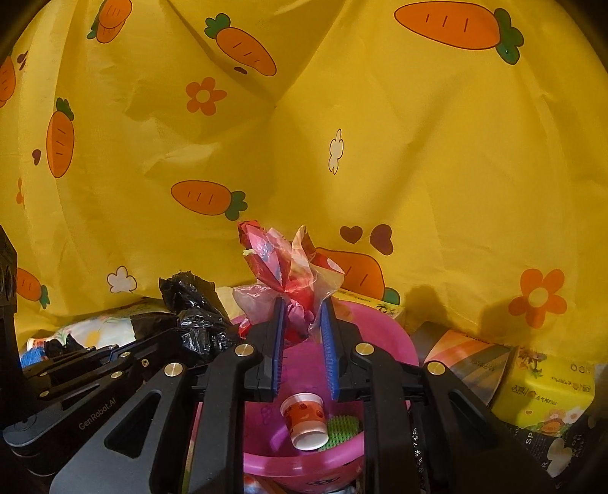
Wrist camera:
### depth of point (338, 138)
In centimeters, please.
33.7 cm

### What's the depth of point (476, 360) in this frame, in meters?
0.208 m

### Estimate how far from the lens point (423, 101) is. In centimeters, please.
21.3 cm

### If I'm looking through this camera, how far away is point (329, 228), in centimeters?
39.2 cm

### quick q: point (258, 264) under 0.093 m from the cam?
no

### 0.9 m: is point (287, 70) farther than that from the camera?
no

